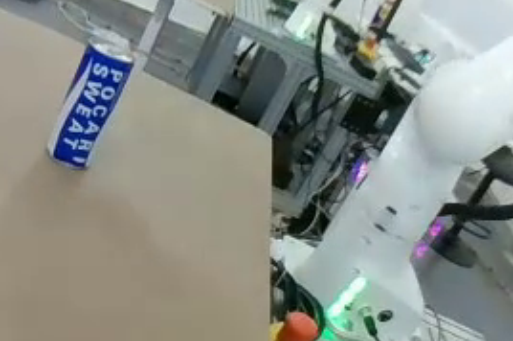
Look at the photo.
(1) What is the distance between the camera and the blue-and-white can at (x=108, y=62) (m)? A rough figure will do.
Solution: roughly 0.68 meters
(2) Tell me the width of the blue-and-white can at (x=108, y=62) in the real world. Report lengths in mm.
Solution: roughly 51 millimeters
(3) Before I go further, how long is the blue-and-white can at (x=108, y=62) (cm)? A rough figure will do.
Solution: roughly 15 centimeters
